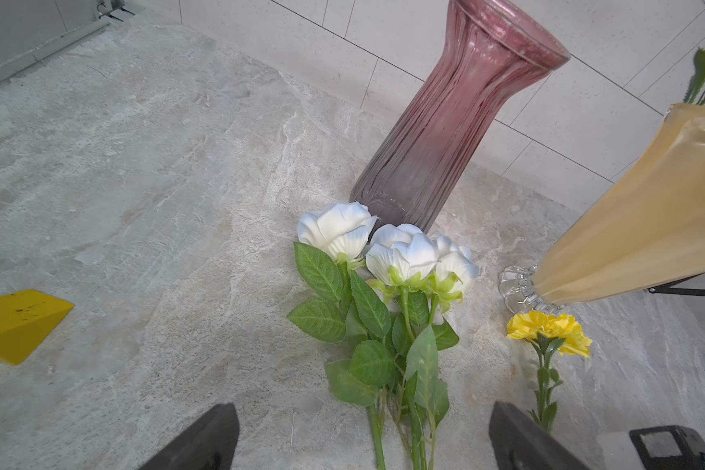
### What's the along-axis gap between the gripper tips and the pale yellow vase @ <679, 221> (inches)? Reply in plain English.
Along where the gripper points, the separation between its tips and the pale yellow vase @ <679, 221> is 5.4 inches.

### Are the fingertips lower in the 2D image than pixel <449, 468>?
No.

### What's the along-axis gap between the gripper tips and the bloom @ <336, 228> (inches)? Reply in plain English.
Along where the gripper points, the separation between its tips and the bloom @ <336, 228> is 6.5 inches.

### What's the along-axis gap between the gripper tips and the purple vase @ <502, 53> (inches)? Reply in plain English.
Along where the gripper points, the separation between its tips and the purple vase @ <502, 53> is 6.4 inches.

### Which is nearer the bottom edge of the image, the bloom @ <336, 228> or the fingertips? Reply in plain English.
The fingertips are nearer the bottom of the image than the bloom @ <336, 228>.

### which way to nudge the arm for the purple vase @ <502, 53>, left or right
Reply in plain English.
The side of the gripper that the purple vase @ <502, 53> is on is the right.

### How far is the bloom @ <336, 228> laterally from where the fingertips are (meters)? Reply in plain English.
Relative to the jaws, the side-to-side position of the bloom @ <336, 228> is 0.026 meters left.

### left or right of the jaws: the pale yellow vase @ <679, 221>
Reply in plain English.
The pale yellow vase @ <679, 221> is positioned to the gripper's right.

